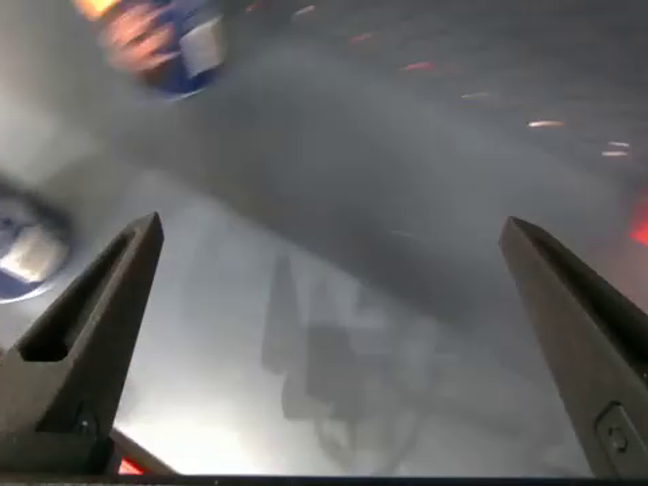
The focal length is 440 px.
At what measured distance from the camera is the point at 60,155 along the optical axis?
353 mm

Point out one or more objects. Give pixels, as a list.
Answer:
- blurred blue can [164,46]

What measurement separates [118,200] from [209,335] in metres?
0.140

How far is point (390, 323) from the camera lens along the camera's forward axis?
0.951 feet

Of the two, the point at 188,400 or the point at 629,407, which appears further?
the point at 188,400

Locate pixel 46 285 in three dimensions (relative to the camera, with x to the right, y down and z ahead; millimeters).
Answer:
(-194, 30, 296)

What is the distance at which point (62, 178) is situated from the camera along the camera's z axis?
1.142 ft

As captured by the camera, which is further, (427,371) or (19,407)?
(427,371)

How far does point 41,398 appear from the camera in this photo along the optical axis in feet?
0.220

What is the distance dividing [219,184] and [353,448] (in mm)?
210

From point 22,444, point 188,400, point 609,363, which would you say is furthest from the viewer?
point 188,400

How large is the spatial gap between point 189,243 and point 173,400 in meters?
0.113

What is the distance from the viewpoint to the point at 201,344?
0.927 ft

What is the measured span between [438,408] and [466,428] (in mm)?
20

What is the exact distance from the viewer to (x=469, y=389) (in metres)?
0.275

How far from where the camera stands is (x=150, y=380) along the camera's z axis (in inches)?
10.69

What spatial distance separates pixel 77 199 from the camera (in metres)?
0.339

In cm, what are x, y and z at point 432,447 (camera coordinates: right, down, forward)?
(6.4, 12.1, 26.4)
